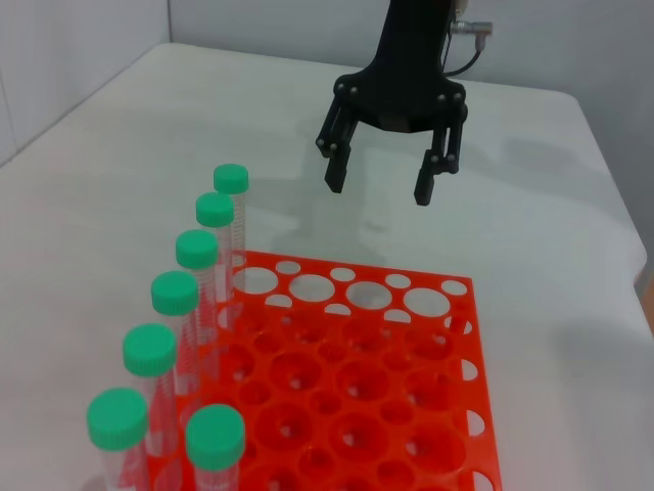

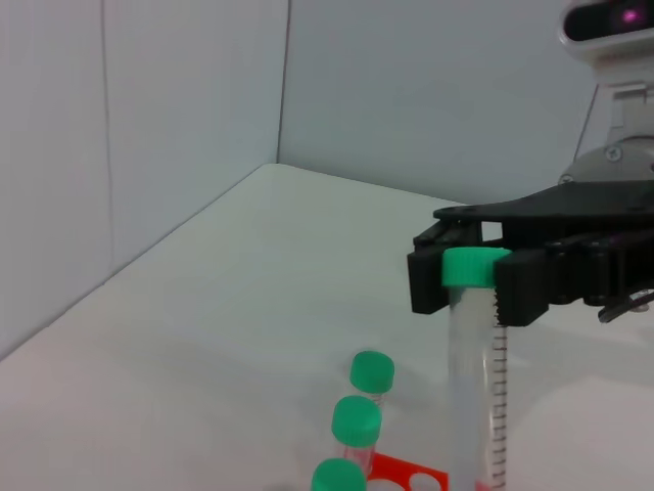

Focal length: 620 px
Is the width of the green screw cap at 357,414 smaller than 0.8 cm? no
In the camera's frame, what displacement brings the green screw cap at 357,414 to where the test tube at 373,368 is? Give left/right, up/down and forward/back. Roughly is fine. 1 cm right, then 1 cm up, then 3 cm forward
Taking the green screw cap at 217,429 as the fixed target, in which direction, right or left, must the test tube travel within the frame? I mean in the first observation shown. right
